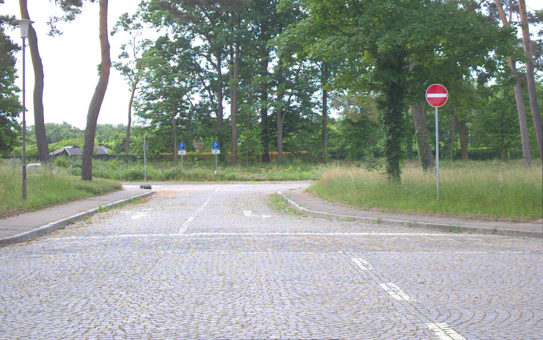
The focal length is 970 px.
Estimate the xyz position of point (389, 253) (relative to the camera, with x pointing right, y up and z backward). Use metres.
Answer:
(1.93, -1.39, -15.65)

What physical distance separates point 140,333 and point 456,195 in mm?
17464

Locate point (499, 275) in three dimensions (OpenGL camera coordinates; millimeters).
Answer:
(2973, -1392, -12516)

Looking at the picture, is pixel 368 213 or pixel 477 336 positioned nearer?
pixel 477 336

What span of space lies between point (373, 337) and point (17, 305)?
3.83 meters

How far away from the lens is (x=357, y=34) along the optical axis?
3181cm

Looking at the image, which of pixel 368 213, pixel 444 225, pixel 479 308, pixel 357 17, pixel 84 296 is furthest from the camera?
pixel 357 17

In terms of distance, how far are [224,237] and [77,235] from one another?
3.57m

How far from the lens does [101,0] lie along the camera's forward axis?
5212 centimetres

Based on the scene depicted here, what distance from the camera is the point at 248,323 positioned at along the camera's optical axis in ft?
28.6

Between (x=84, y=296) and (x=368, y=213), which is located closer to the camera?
(x=84, y=296)

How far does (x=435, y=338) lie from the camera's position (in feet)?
26.5

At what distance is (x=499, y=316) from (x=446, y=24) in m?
18.2

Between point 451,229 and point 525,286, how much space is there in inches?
406

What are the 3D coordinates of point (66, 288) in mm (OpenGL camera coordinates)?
(-2310, -1374, -11021)

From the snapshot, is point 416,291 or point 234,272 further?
point 234,272

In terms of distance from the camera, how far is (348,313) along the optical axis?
9396 millimetres

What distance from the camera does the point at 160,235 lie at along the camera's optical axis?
19574 millimetres

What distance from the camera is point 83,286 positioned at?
11239 mm

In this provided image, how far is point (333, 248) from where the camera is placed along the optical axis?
1642cm

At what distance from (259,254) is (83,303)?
18.4 feet

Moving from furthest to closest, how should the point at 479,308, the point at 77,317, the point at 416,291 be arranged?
the point at 416,291
the point at 479,308
the point at 77,317

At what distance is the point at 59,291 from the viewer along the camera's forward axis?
427 inches
